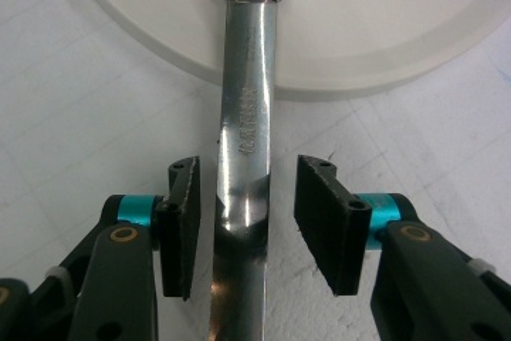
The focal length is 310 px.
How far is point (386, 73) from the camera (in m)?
0.108
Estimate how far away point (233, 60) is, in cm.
10.2
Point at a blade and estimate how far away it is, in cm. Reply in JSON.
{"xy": [247, 98], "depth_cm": 10.0}
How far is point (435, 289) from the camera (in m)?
0.050
